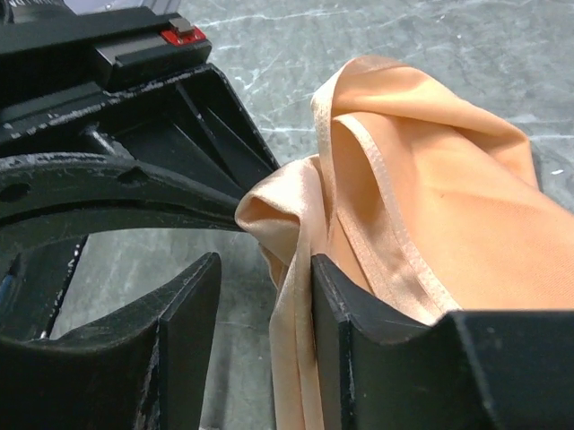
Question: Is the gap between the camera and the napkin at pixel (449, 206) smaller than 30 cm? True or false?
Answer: true

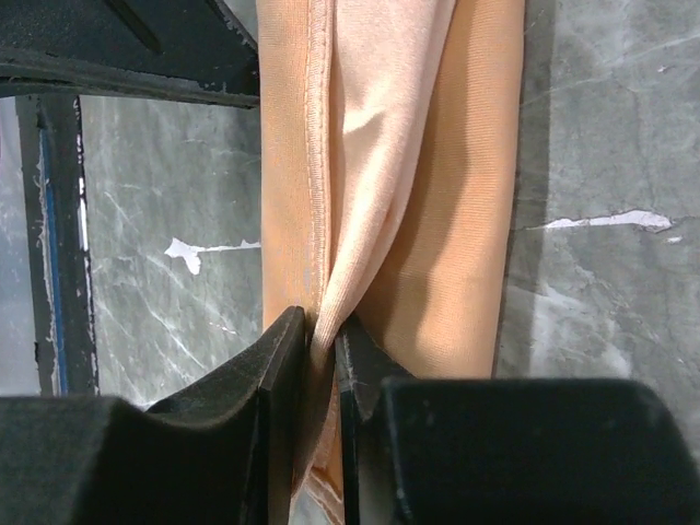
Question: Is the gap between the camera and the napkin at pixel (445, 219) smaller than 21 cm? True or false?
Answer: true

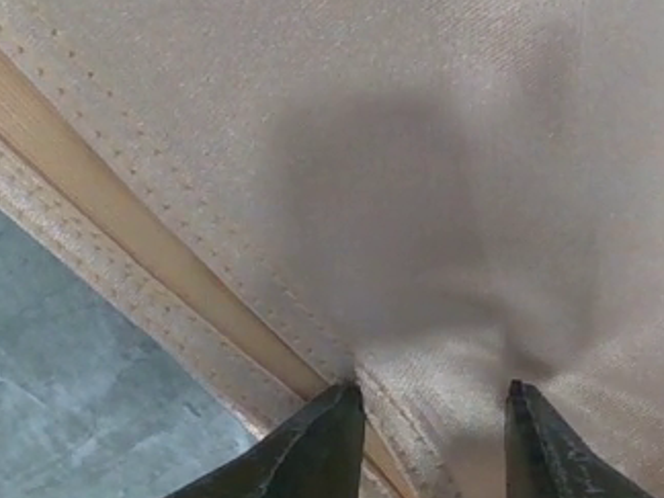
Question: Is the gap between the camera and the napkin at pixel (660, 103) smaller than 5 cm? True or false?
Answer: false

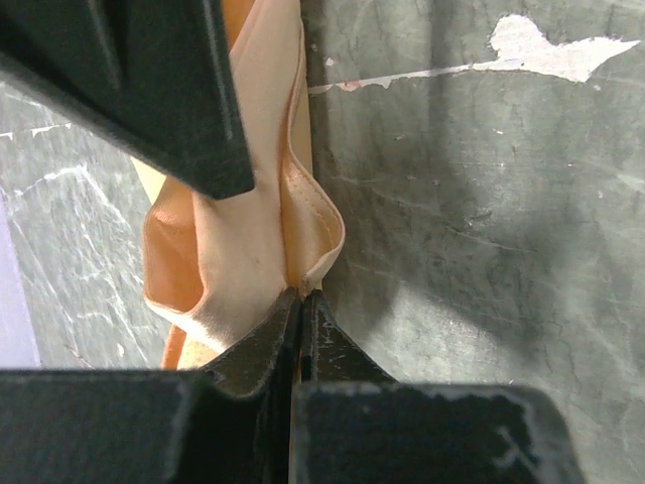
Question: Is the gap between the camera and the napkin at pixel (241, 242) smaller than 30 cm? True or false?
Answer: true

